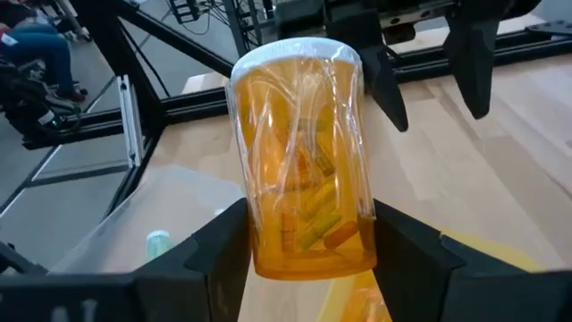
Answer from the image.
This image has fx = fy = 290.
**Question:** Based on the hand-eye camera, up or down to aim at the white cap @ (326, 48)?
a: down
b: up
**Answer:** b

